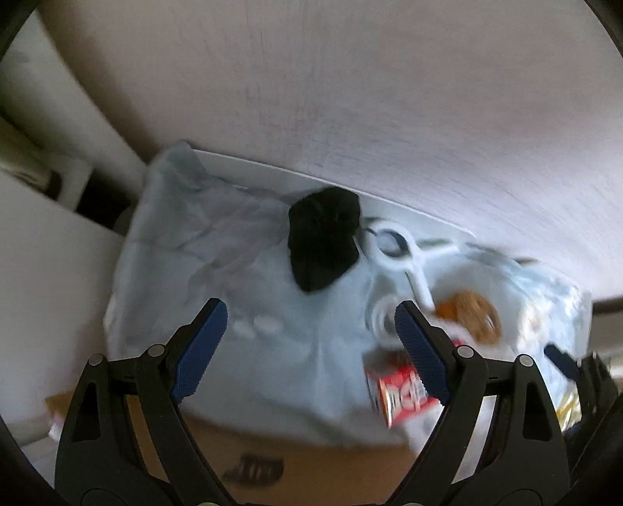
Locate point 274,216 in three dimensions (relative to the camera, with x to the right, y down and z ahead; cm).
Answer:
(-2.7, -2.8, 18.0)

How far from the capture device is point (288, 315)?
167mm

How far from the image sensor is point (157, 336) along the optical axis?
5.97 inches

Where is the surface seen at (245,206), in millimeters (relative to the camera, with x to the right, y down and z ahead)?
(-50, -37, 178)

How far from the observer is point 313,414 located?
153mm

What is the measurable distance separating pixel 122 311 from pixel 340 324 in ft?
0.564

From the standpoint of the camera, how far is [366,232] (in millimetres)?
186

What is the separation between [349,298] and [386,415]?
0.102 m

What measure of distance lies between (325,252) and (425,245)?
92mm

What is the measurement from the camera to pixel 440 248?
188 mm

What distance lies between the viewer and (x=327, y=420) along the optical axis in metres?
0.153

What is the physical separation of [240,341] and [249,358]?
0.014m

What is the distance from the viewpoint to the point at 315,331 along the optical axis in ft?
0.547

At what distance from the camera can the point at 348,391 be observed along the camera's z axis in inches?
6.26

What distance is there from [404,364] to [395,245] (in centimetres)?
9.6

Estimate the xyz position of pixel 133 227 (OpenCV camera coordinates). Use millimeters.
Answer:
(-135, -21, 146)

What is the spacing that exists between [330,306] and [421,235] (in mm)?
101

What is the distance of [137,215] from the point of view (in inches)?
5.76
